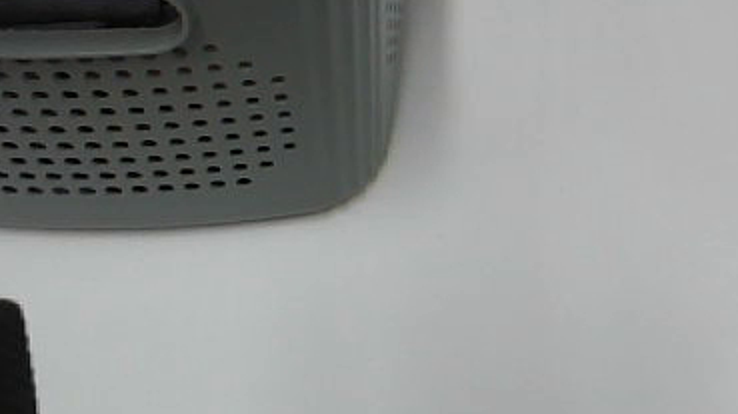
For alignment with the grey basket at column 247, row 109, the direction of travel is left.
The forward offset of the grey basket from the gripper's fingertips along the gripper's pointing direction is 24 centimeters.
